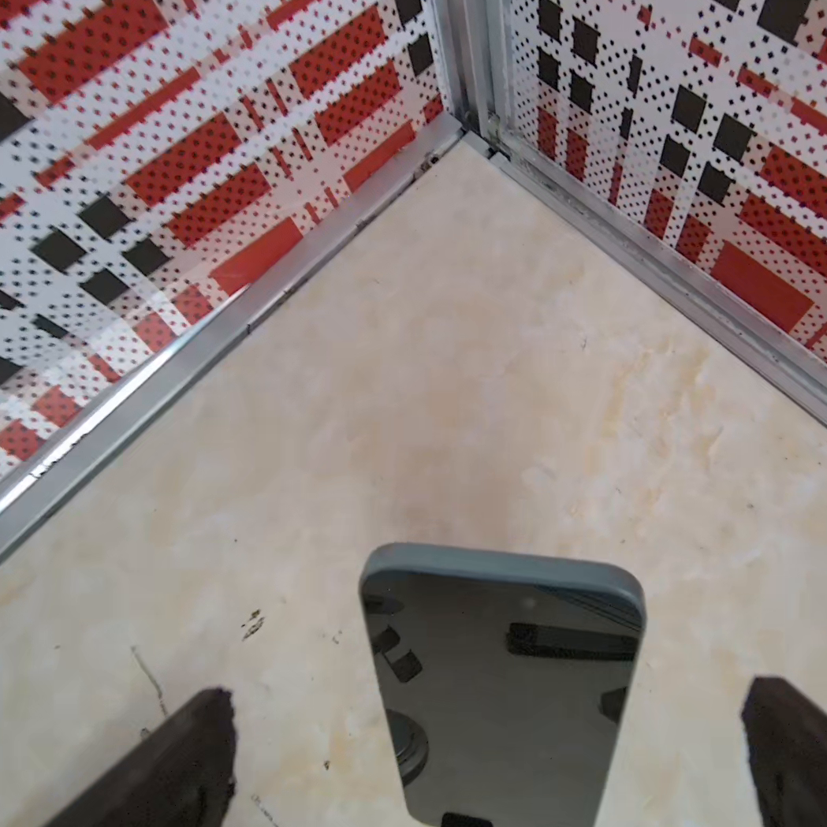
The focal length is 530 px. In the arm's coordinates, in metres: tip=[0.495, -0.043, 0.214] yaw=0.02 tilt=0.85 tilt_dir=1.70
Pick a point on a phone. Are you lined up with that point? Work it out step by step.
Phone: pixel (506, 638)
Going straight down, the gripper lands at: (513, 698)
Offset right in the image ≈ 0.000 m
Offset up in the image ≈ 0.015 m
Image right, in the arm's axes = (cos(yaw), sin(yaw)) = (cos(0.02), sin(0.02)) = (1.000, 0.020)
Image up, in the arm's axes = (-sin(yaw), cos(yaw)) = (-0.020, 1.000)
Move = offset right * image right + offset up * image up = 0.000 * (1.000, 0.020) + 0.015 * (-0.020, 1.000) = (0.000, 0.015) m
Goal = tip + move = (0.495, -0.043) + (0.000, 0.015) = (0.495, -0.028) m
Length of the move = sqrt(0.000^2 + 0.015^2) = 0.015 m
Lined up (within 0.02 m)? 0.015 < 0.02, so yes
